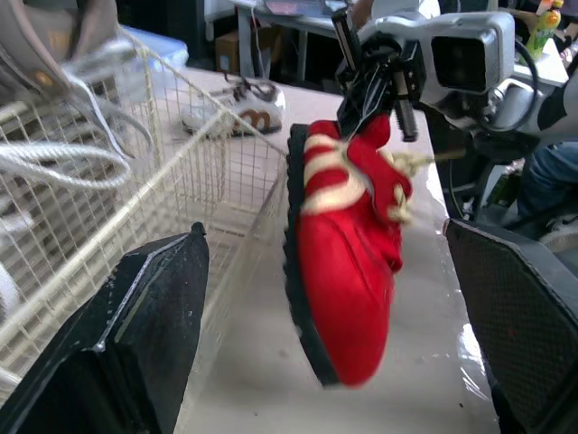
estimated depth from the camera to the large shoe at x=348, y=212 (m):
0.180
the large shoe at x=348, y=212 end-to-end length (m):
0.128
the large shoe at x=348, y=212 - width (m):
0.058
